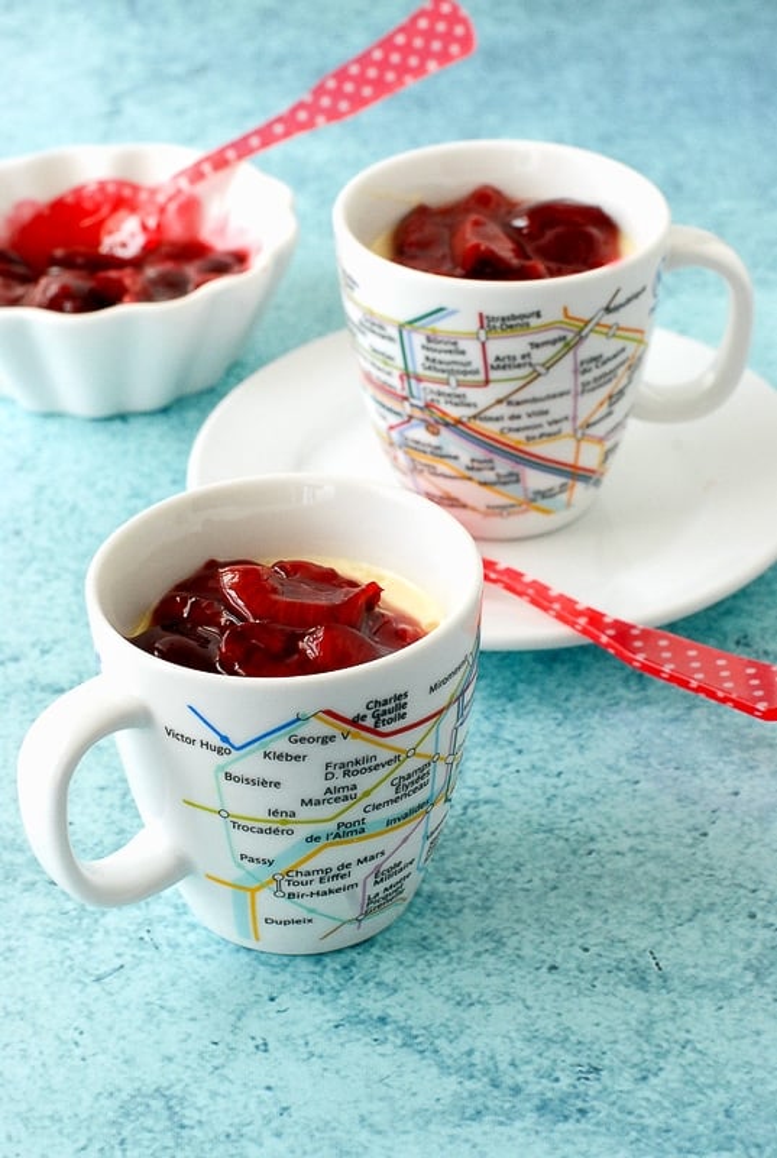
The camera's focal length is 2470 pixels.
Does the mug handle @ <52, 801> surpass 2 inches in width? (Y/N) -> N
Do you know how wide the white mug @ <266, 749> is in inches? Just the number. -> 2.5
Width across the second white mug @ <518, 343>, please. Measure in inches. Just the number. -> 3.0
